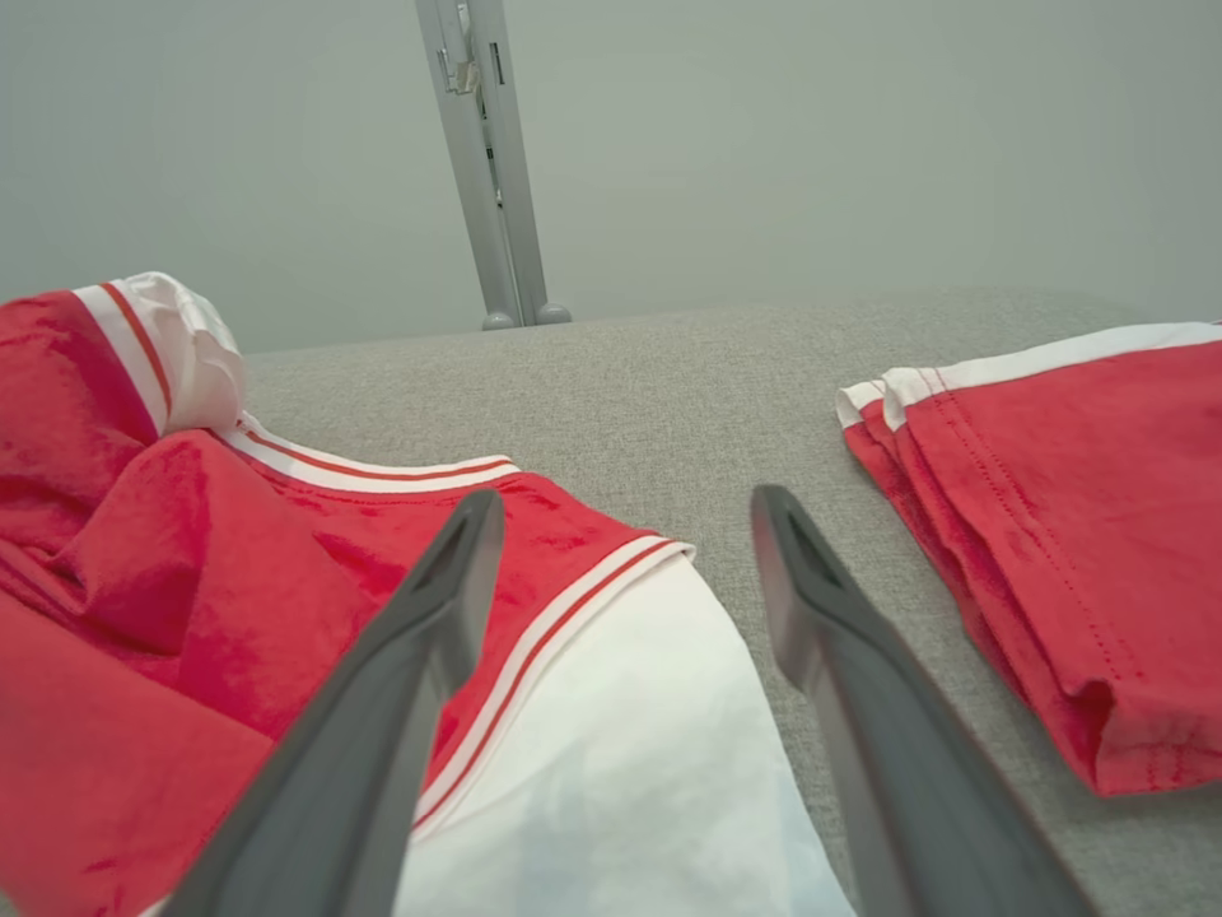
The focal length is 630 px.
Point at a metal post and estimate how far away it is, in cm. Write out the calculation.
Location: (481, 164)
Endpoints: (453, 169), (525, 154)
Span in the image = √((525 - 453)² + (169 - 154)²) = 74 px
Physical span ≈ 6.7 cm
Depth = focal length · physical span / span in the image = 630 · 6.7 / 74 = 57.0 cm
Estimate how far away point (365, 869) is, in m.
0.060
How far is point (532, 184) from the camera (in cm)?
58.7
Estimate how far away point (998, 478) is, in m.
0.191
